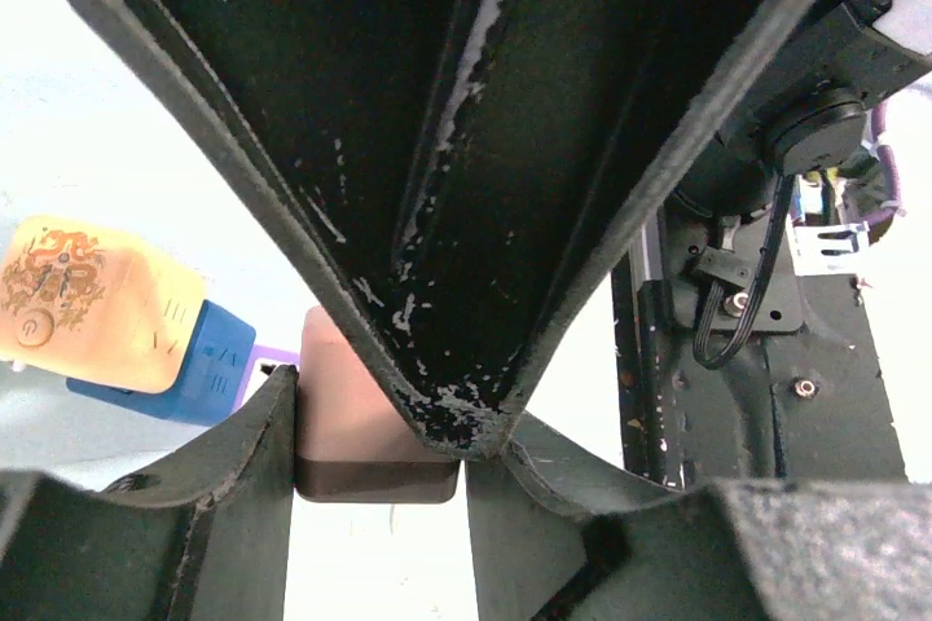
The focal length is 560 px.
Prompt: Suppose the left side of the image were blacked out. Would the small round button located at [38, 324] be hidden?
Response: yes

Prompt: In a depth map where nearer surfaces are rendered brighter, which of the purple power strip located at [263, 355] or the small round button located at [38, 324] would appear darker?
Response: the purple power strip

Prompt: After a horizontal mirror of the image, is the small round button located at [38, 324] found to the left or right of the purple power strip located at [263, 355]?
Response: right

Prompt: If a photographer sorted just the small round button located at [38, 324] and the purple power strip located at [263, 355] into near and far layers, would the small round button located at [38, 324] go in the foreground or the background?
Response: the foreground

